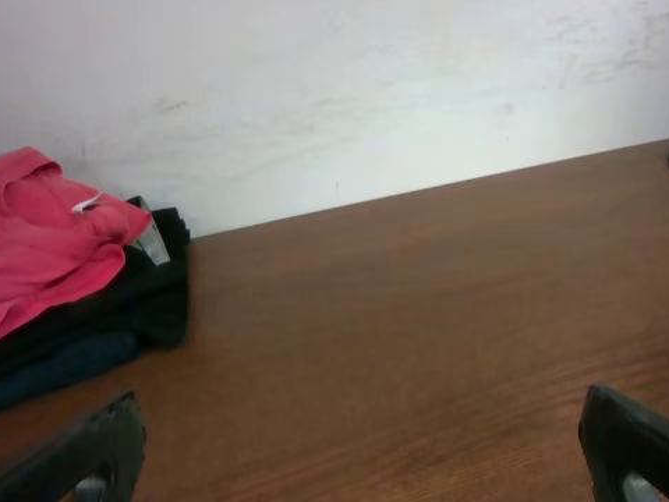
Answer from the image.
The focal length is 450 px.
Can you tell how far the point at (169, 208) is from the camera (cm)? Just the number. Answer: 59.5
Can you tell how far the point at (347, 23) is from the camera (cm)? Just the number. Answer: 54.4
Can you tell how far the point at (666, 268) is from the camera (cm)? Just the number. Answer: 40.9
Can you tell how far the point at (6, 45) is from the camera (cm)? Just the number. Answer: 48.8
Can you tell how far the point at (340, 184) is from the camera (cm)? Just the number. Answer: 63.2
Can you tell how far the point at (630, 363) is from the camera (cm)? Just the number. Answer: 31.7
